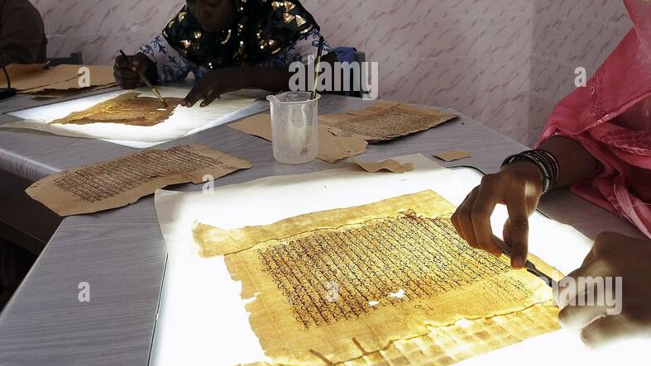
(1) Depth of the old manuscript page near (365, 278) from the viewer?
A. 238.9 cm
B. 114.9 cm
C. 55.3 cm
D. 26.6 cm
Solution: C
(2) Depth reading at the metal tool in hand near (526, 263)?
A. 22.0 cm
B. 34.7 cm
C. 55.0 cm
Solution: C
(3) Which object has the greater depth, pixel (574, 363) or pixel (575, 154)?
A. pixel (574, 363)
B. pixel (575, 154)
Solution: B
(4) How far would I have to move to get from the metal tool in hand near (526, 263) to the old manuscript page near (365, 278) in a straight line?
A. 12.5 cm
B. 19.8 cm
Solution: A
